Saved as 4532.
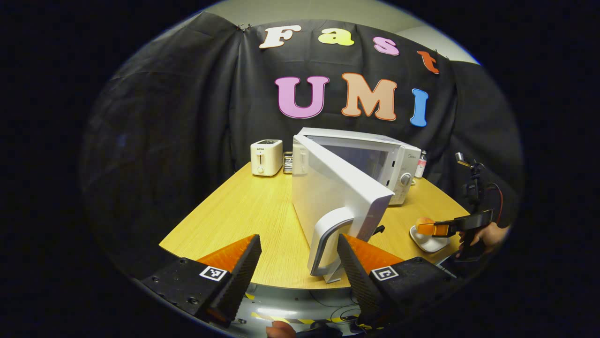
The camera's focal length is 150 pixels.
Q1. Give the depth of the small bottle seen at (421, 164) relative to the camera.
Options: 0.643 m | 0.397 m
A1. 0.643 m

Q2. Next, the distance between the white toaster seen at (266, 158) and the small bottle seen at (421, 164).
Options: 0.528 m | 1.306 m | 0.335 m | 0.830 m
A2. 0.830 m

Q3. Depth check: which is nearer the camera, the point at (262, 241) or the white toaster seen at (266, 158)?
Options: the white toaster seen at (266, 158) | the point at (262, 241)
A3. the point at (262, 241)

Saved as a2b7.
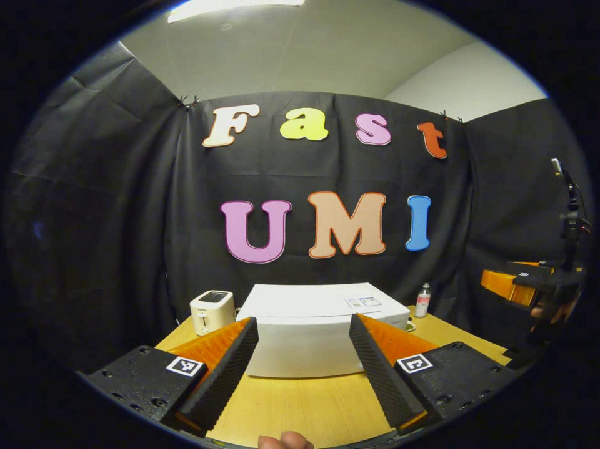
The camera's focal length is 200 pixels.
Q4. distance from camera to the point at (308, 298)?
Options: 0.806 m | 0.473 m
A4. 0.473 m

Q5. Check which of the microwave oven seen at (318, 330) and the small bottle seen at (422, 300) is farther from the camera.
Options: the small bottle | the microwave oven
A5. the small bottle

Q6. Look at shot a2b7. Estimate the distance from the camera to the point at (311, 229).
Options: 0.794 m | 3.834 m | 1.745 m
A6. 0.794 m

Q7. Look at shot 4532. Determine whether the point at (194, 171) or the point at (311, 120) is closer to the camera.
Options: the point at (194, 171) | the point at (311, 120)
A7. the point at (194, 171)

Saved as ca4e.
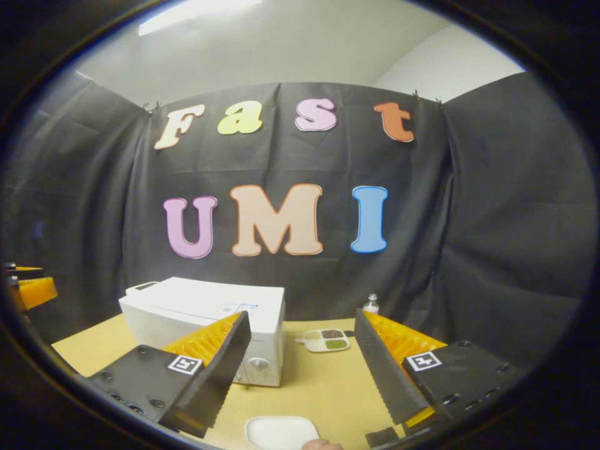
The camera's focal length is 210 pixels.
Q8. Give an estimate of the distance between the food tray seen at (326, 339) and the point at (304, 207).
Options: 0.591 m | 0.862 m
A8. 0.591 m

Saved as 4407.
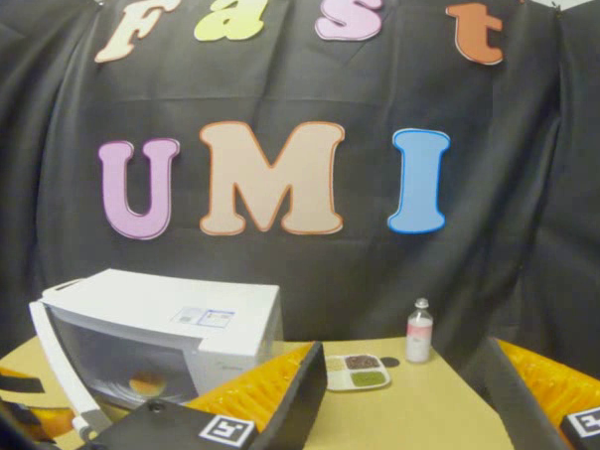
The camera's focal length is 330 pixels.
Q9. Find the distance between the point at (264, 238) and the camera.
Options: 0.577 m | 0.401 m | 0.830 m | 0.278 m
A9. 0.830 m

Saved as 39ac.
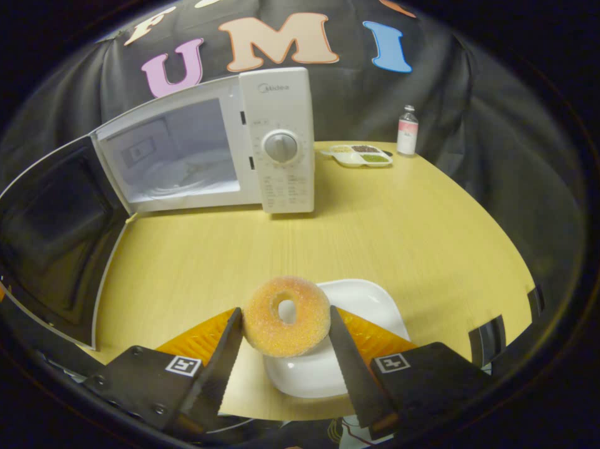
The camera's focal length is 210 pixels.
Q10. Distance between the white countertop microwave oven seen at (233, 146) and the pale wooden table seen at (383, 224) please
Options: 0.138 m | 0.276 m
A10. 0.276 m

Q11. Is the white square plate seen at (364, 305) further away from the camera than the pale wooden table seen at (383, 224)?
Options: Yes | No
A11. No

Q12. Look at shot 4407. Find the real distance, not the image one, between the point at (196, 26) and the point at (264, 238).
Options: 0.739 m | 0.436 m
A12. 0.739 m

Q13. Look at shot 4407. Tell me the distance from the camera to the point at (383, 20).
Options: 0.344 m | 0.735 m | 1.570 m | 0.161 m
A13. 0.735 m

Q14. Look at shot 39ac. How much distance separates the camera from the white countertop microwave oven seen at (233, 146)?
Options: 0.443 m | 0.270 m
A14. 0.270 m

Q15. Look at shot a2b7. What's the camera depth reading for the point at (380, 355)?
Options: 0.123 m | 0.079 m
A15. 0.079 m

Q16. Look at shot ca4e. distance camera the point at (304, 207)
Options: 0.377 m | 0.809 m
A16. 0.809 m

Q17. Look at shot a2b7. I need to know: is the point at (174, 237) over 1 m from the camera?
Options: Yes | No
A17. No

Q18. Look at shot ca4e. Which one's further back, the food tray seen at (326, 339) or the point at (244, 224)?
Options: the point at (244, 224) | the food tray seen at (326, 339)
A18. the point at (244, 224)

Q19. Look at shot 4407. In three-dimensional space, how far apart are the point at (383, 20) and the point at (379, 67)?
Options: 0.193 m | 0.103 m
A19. 0.193 m

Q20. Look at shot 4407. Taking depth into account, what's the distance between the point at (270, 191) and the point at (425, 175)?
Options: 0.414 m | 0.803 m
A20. 0.414 m

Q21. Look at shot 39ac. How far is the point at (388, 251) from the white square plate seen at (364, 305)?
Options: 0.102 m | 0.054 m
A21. 0.102 m

